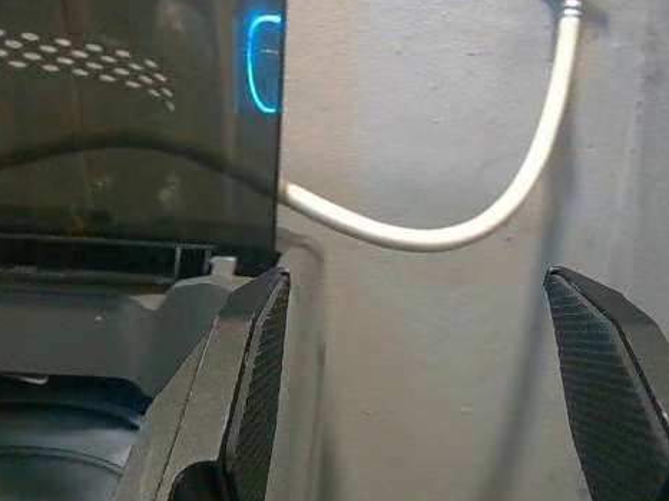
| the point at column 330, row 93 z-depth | 22.0 inches. |
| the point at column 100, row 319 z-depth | 16.0 inches. |
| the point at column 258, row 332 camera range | 3.5 inches. |
